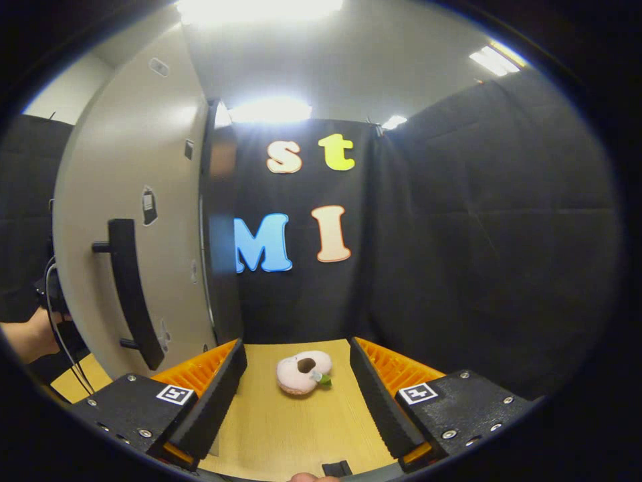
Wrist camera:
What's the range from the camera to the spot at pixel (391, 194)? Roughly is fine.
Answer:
Roughly 1.00 m.
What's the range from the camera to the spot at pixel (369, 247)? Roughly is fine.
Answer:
Roughly 1.03 m.
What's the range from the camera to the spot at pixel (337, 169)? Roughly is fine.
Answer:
Roughly 1.11 m.
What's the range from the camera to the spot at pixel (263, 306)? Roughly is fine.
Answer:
Roughly 0.89 m.
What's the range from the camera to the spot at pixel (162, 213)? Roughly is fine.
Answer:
Roughly 0.22 m.
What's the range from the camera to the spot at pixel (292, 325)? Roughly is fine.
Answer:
Roughly 0.91 m.
